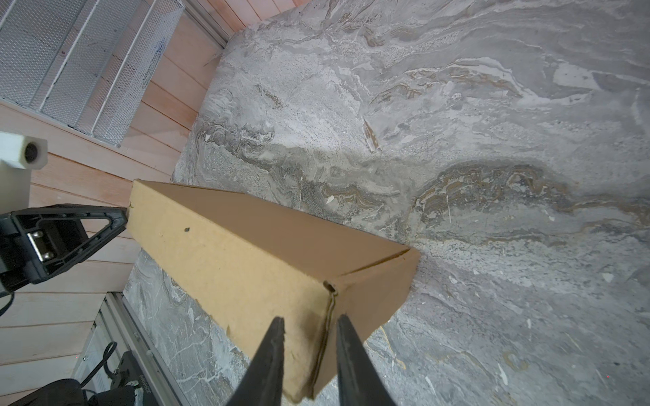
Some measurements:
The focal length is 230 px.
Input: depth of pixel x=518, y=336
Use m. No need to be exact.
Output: 0.18 metres
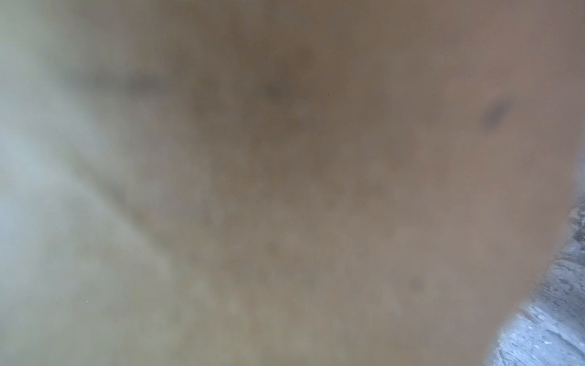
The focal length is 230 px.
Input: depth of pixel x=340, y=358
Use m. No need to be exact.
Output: 0.05 metres
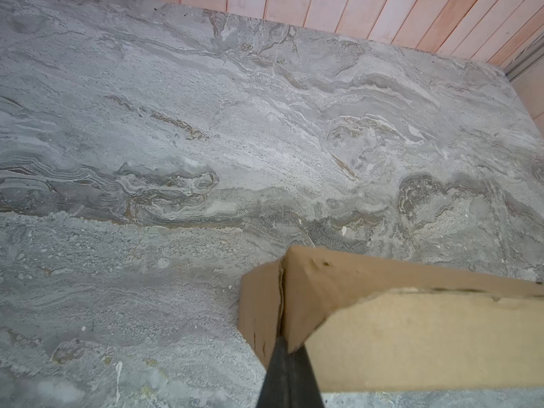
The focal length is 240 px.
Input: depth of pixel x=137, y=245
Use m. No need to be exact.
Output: 0.25 metres
